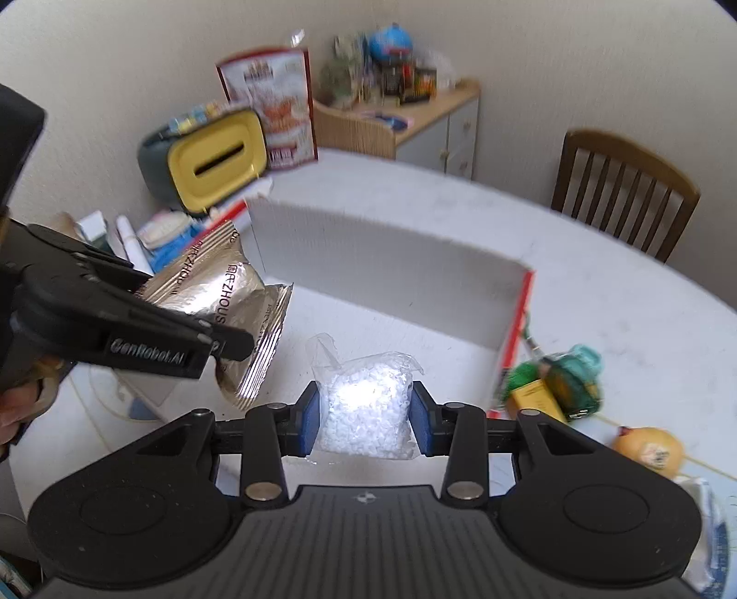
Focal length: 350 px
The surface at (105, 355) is 7.7 in above the table.
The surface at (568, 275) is 0.0 in above the table.
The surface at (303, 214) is 3.9 in above the table.
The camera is 10.7 in above the table.
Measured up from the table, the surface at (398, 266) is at 2.7 in.
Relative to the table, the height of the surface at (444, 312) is 1.2 in.
